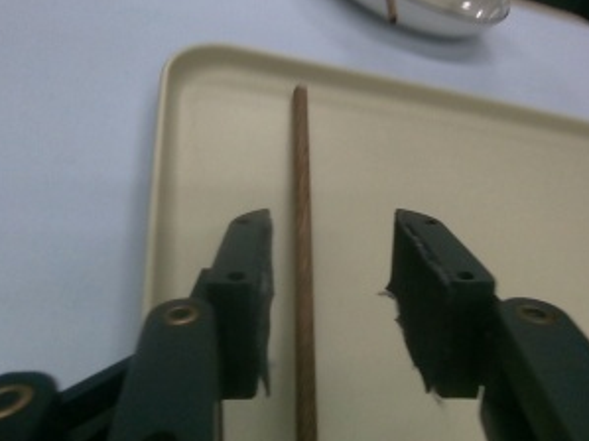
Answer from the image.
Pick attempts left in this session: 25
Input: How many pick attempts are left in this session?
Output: There are 25 pick attempts left.
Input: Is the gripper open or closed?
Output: The gripper is open.
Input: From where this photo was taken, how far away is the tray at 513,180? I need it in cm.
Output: Approximately 24 cm
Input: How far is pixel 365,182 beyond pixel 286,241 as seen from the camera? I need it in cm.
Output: Approximately 4 cm
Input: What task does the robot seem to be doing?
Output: It seems to be lining up to pick up a thin wooden stick from a tray.
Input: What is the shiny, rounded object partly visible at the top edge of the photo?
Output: A metal bowl
